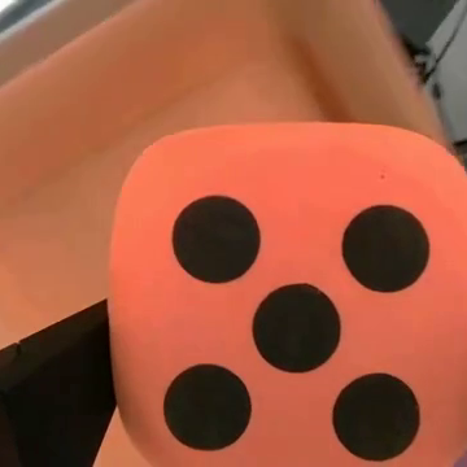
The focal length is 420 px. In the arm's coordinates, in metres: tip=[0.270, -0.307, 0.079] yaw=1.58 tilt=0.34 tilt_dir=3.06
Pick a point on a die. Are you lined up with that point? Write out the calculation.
Die: at (302, 305)
Going straight down, the gripper lands at: (288, 307)
Offset right in the image ≈ -0.001 m
Offset up in the image ≈ 0.007 m
Image right, in the arm's axes = (cos(yaw), sin(yaw)) = (cos(1.58), sin(1.58)) = (-0.009, 1.000)
Image up, in the arm's axes = (-sin(yaw), cos(yaw)) = (-1.000, -0.009)
Move = offset right × image right + offset up × image up = -0.001 × (-0.009, 1.000) + 0.007 × (-1.000, -0.009) = (-0.007, -0.001) m
New position = tip + move = (0.270, -0.307) + (-0.007, -0.001) = (0.263, -0.308) m
Distance to move = √((-0.007)² + (-0.001)²) = 0.007 m
Lined up (within 0.02 m)? 0.007 < 0.02, so yes
